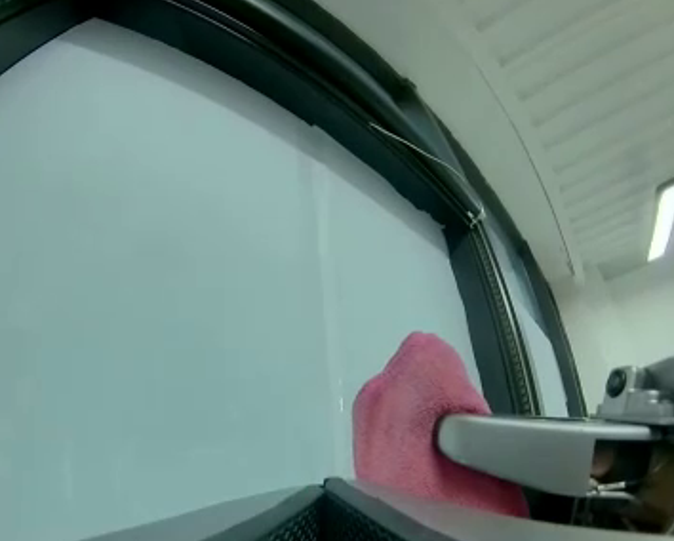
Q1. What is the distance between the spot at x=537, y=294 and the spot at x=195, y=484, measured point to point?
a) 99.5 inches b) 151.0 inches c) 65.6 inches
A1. a

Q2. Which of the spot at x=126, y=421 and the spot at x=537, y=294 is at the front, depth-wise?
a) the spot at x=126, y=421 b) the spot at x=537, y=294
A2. a

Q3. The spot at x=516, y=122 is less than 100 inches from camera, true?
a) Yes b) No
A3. a

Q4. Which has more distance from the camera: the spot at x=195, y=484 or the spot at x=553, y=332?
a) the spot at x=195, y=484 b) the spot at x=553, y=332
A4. b

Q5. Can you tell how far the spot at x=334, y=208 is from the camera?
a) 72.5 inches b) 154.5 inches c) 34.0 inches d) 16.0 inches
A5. d

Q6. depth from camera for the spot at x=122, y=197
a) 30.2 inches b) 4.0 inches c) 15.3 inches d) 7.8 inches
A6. d

